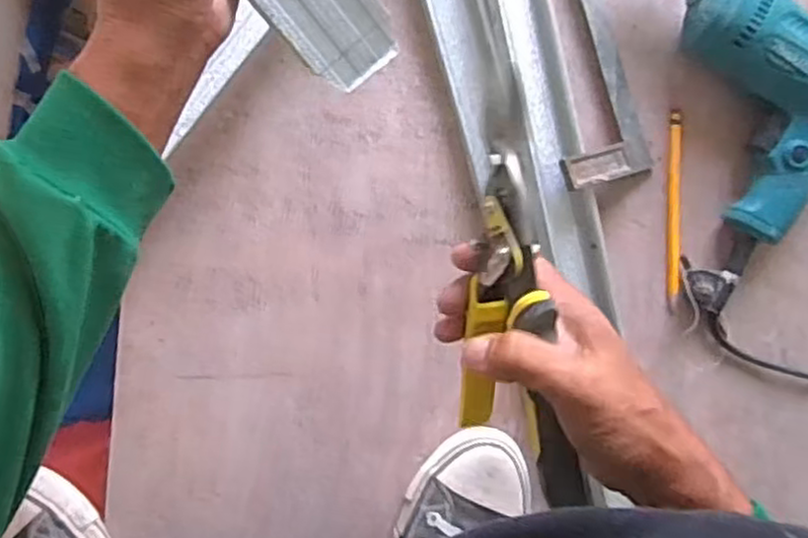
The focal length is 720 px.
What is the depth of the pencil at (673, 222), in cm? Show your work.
Opposite edges: (674, 110), (674, 310)
True size across the line of sight ≈ 17.0 cm
Size in the image = 310 − 110 = 200 px
Distance = focal length × true size ÷ size in the image = 720 × 17.0 ÷ 200 = 61.2 cm
